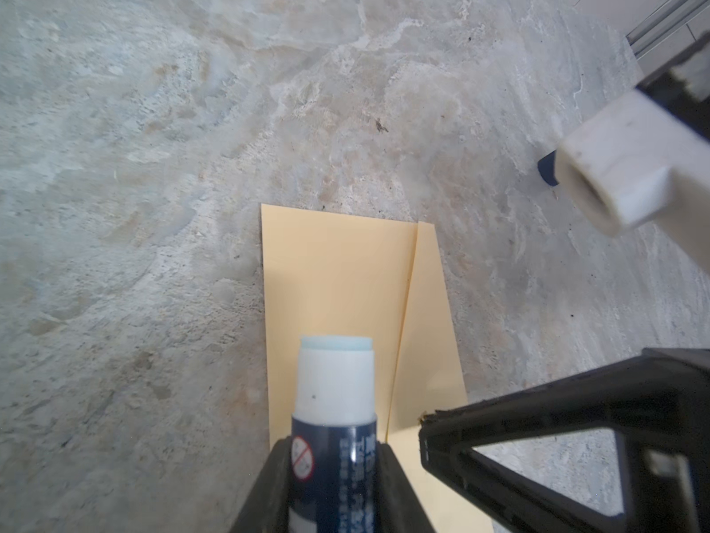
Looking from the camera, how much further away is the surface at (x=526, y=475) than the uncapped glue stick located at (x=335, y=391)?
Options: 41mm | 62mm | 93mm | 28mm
93mm
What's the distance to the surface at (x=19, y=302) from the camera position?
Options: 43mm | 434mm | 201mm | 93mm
93mm
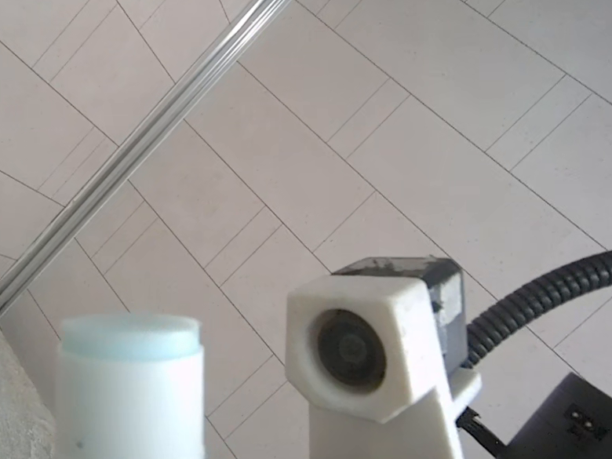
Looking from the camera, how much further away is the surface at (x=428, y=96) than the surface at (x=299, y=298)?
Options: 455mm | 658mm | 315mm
658mm
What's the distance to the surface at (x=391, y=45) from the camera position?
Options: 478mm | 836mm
836mm
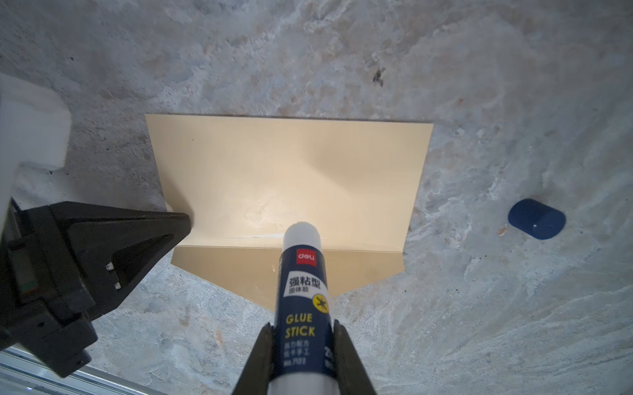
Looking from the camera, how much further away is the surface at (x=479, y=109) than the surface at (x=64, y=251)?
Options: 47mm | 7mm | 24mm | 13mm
47mm
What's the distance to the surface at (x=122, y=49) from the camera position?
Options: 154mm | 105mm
154mm
